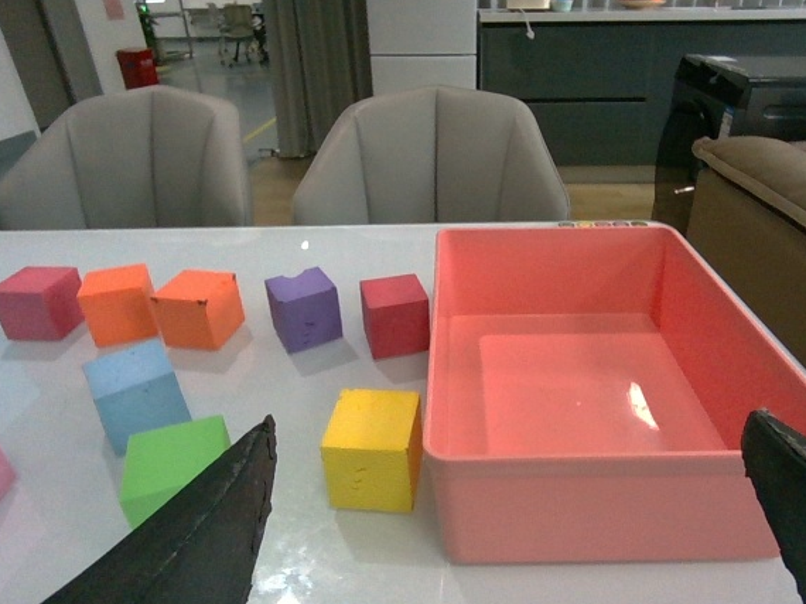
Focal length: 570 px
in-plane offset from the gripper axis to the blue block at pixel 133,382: Left 25 cm / down 20 cm
